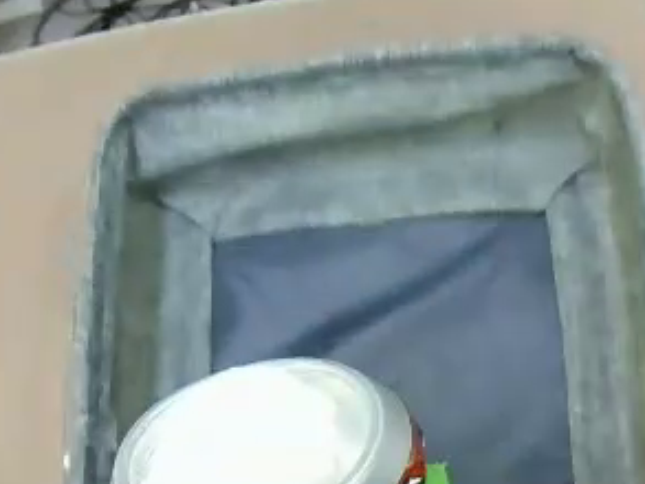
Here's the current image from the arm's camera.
Relative to the camera, is the basket at <124, 326> farther off than pixel <170, 441>? Answer: yes
Tell me how far into the scene pixel <577, 97> sits, measured from the camera. In cm, please. Roughly is fine. Answer: approximately 33 cm
I'm wondering how far pixel <254, 434> is from the basket at <124, 326>. In cm, please. Roughly is fine. Answer: approximately 22 cm
What's the distance from my viewpoint to pixel <25, 7>? In cm, please. Roughly is fine. Answer: approximately 159 cm
How far off is pixel <553, 218> from whoever took this picture? In cm, please. Roughly is fine. Answer: approximately 36 cm
